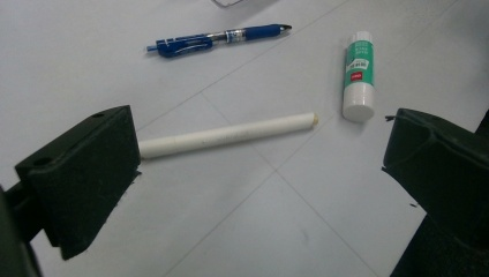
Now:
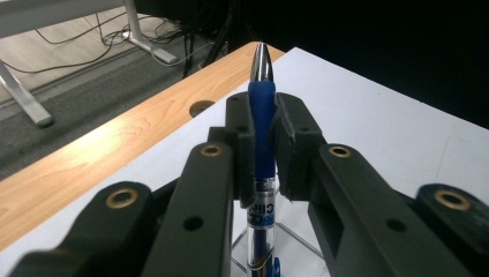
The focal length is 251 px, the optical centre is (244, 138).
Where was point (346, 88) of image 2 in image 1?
out of view
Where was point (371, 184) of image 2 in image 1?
on the gripper
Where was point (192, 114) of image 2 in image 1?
out of view
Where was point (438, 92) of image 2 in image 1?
out of view
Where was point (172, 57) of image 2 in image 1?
out of view
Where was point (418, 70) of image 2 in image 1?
out of view
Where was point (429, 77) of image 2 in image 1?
out of view
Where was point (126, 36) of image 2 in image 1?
out of view
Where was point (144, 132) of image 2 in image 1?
out of view
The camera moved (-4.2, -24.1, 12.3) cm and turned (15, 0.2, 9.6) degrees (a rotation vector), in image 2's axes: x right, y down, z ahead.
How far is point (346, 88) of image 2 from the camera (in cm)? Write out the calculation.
In image 1: out of view, so can't triangulate
Estimated depth ≈ 42.5 cm
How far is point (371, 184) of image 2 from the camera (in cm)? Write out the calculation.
In image 1: it moves with the camera, so can't triangulate
Estimated depth ≈ 6.4 cm
